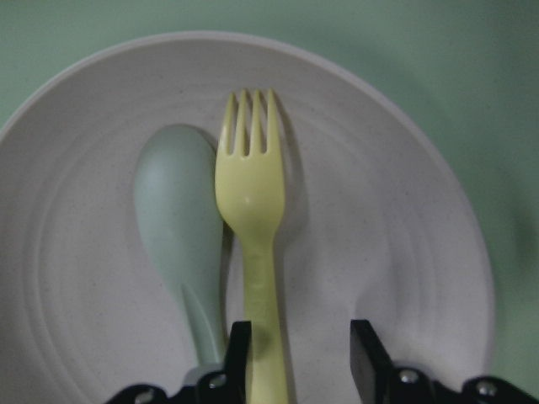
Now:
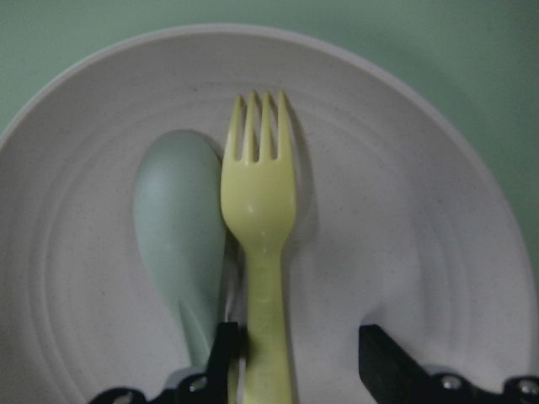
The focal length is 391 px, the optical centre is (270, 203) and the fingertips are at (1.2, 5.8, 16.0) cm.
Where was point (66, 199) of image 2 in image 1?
[59, 196]
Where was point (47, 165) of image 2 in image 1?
[39, 163]
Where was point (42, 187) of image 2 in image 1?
[34, 184]
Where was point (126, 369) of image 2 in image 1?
[118, 356]
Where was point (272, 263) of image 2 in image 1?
[265, 250]
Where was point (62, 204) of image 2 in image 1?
[54, 200]
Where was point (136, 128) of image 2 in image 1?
[127, 126]
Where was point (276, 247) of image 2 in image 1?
[268, 235]
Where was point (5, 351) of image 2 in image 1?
out of view
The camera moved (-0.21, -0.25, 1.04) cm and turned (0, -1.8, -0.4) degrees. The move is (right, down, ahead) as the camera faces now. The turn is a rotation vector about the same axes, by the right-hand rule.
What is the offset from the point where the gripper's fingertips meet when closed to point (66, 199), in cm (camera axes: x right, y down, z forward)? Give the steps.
In image 1: (59, 196)
Lens distortion: small
Without the rotation = (59, 196) rotated by (0, 1.8, 0.4) degrees = (75, 195)
Parallax in x = 75 − 66 = 9 px, too small to triangulate
Estimated depth ≈ 15.4 cm
Right of the camera = (x − centre x) × depth ÷ focal length = (66 − 270) × 15.4 ÷ 391 = -8.0 cm
Down from the camera = (y − centre y) × depth ÷ focal length = (199 − 203) × 15.4 ÷ 391 = -0.2 cm
Offset = (right, down, depth) − fingertips = (-8.0, -0.2, 15.4) − (1.2, 5.8, 16.0) = (-9.2, -6.0, -0.6) cm
Is that point where the fingertips would close? no
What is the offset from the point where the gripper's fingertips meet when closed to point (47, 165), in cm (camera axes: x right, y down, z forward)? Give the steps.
In image 1: (39, 163)
Lens distortion: small
Without the rotation = (39, 163) rotated by (0, 1.8, 0.4) degrees = (56, 162)
Parallax in x = 56 − 47 = 9 px, too small to triangulate
Estimated depth ≈ 14.7 cm
Right of the camera = (x − centre x) × depth ÷ focal length = (47 − 270) × 14.7 ÷ 391 = -8.4 cm
Down from the camera = (y − centre y) × depth ÷ focal length = (165 − 203) × 14.7 ÷ 391 = -1.4 cm
Offset = (right, down, depth) − fingertips = (-8.4, -1.4, 14.7) − (1.2, 5.8, 16.0) = (-9.6, -7.2, -1.3) cm
Is that point where the fingertips would close? no
